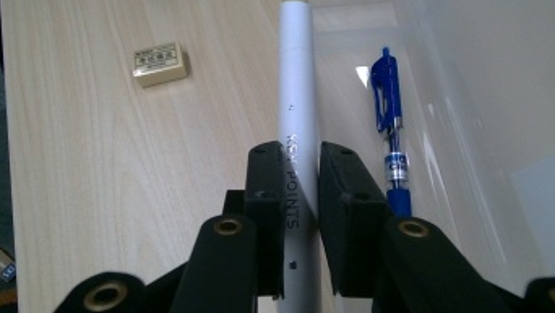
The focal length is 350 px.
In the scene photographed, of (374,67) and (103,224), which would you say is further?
(374,67)

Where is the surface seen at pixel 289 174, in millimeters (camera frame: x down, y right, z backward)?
(4, 3, -88)

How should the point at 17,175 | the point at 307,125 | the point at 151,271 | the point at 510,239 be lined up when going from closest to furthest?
the point at 307,125
the point at 510,239
the point at 151,271
the point at 17,175

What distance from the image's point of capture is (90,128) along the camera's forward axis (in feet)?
0.72

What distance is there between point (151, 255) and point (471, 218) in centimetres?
17.1

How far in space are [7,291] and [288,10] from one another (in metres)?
0.29

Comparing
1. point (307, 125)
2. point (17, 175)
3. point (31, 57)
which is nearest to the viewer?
point (307, 125)

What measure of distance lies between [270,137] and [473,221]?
119 mm

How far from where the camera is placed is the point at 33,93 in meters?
0.23

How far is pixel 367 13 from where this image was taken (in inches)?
9.75

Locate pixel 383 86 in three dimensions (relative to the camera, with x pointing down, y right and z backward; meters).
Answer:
(-0.042, 0.063, -0.211)

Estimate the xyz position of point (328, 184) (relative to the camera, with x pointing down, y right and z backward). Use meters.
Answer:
(0.006, 0.011, -0.081)

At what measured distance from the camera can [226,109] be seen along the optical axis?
22.1 cm

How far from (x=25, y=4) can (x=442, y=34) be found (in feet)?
0.99

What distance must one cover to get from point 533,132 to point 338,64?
11.7 centimetres

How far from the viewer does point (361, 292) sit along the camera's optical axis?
7.2 cm

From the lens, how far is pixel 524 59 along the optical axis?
0.497ft

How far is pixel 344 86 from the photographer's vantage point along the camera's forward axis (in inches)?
8.84

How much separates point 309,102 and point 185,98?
150 millimetres

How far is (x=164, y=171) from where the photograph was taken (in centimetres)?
20.6

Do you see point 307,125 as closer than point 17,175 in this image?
Yes

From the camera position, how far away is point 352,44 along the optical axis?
0.778 feet

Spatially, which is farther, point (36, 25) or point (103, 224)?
point (36, 25)
